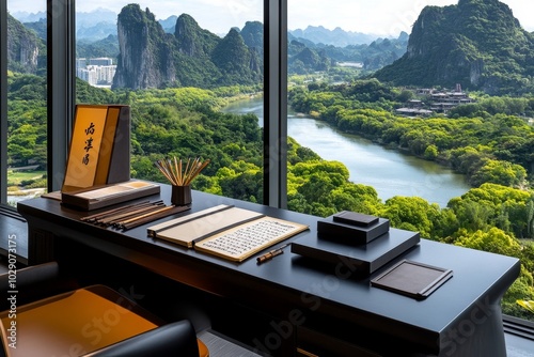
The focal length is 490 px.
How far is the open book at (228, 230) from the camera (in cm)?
119.3
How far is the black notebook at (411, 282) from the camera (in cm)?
89.6
